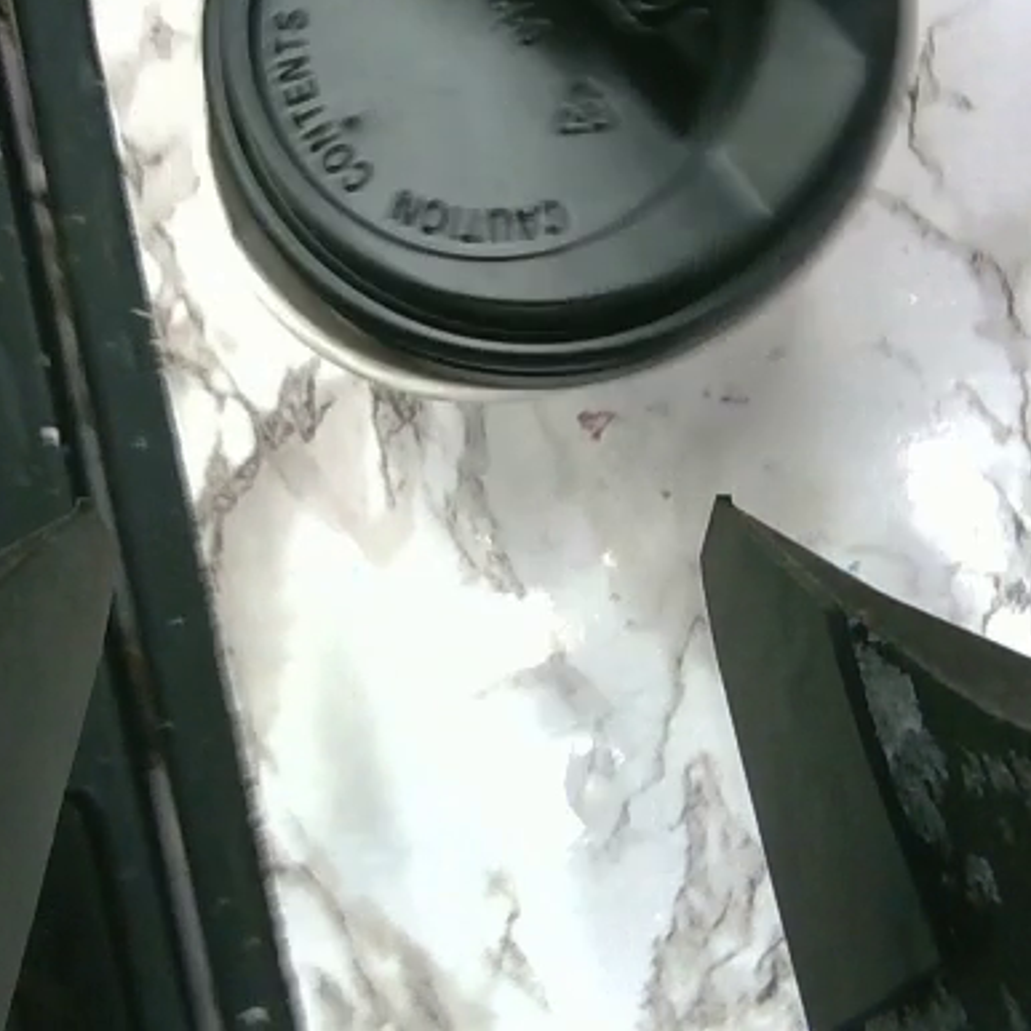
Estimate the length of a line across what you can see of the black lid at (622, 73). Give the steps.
Real size ~ 8.1 cm
Edges: (207, 73), (896, 73)
Size in pixels = 896 - 207 = 689 px
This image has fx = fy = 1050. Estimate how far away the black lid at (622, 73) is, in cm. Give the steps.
Depth = focal length * real size / size in pixels = 1050 * 8.1 / 689 = 12.3 cm
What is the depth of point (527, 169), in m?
0.12
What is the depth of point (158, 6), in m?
0.28
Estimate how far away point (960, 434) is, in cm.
22.2
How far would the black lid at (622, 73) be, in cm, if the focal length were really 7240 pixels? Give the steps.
Depth = focal length * real size / size in pixels = 7240 * 8.1 / 689 = 85.1 cm
